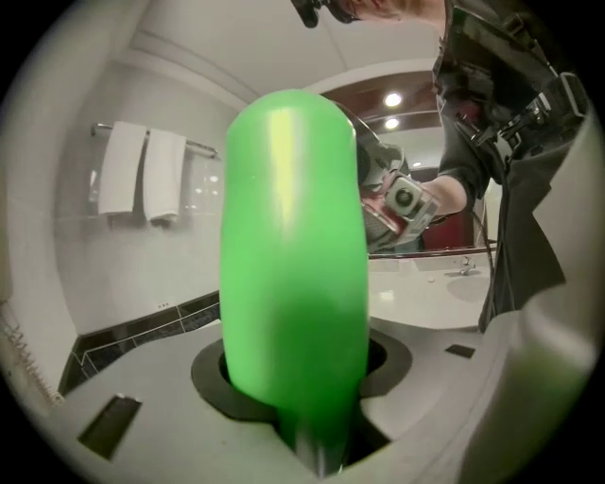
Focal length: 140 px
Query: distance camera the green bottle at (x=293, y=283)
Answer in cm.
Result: 5.0cm
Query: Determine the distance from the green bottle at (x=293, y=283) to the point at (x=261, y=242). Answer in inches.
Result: 0.8in
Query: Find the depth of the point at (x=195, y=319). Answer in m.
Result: 0.531m
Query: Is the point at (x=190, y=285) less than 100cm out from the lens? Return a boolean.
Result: True
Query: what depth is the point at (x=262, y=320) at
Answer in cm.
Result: 4.8cm
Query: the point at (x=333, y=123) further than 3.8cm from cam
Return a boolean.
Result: True
